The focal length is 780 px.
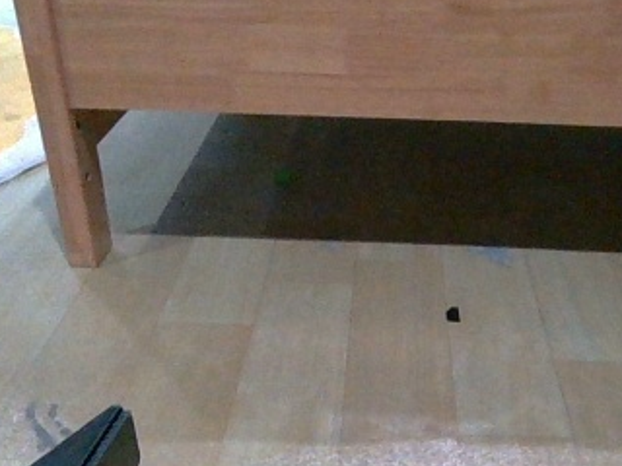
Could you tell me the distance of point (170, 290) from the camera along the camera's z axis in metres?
1.058

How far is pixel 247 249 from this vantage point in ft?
3.786

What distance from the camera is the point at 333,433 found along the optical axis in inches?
31.99

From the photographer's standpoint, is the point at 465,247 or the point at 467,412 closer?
the point at 467,412

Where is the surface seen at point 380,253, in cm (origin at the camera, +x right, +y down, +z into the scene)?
(10.2, 3.1, 113.4)

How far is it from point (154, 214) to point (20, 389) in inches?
16.67

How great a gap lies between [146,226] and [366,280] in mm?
366

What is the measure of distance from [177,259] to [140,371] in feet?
0.827

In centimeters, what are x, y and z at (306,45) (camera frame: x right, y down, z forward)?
(-0.4, -20.9, 88.7)

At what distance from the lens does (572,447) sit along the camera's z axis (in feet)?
2.553

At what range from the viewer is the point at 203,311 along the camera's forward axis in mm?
1011

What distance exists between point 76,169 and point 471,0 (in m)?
0.531

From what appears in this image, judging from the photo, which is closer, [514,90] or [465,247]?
[514,90]

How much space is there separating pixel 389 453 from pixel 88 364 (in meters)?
0.375

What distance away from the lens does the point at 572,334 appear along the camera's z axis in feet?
3.110

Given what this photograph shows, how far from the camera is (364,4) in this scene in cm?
86.1

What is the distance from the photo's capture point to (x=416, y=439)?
0.799 meters

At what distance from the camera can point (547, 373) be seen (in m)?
0.881

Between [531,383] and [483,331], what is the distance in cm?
11.0

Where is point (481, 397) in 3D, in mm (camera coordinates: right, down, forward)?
(192, 185, 853)
